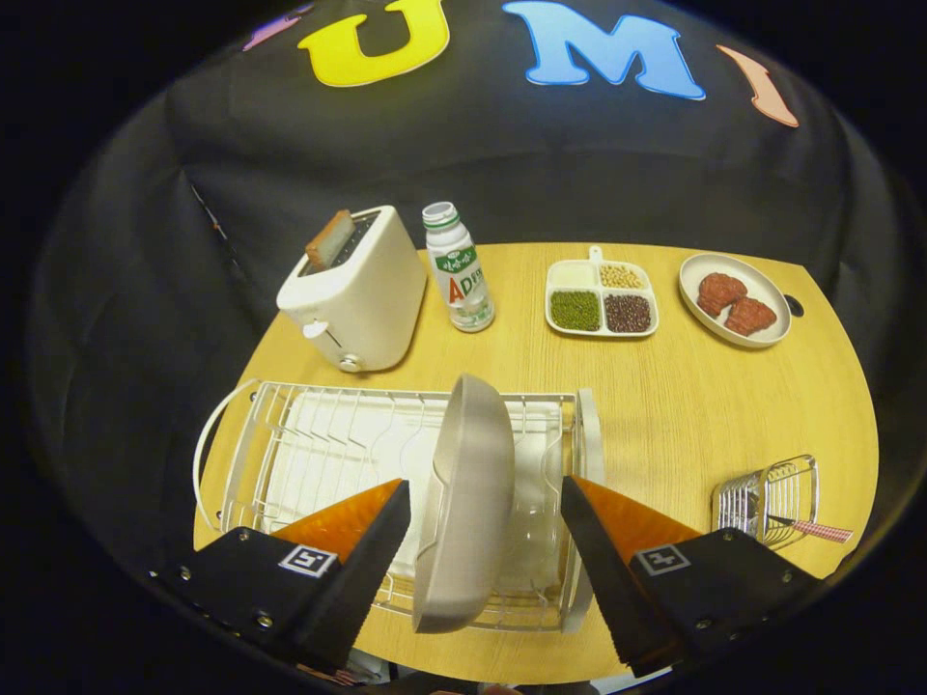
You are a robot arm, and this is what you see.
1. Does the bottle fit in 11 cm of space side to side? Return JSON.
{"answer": true}
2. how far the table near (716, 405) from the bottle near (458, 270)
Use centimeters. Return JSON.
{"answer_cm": 35.7}
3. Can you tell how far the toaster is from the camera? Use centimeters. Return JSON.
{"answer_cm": 30.0}
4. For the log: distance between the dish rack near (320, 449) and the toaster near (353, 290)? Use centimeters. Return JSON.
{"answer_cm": 23.0}
